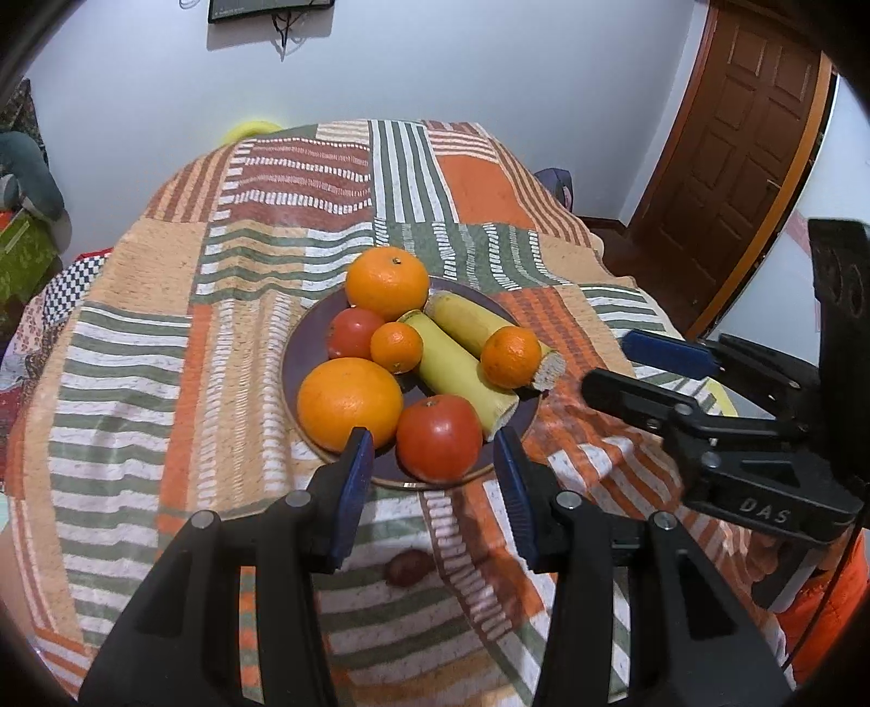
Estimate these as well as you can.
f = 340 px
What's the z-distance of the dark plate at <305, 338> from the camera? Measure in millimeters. Around 241 mm.
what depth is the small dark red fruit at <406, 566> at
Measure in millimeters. 154 mm from the camera.
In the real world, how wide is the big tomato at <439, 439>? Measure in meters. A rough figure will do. Just about 0.05 m.
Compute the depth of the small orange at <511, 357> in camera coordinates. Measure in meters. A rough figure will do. Depth: 0.19 m.
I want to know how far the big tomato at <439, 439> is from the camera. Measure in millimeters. It's about 166 mm away.
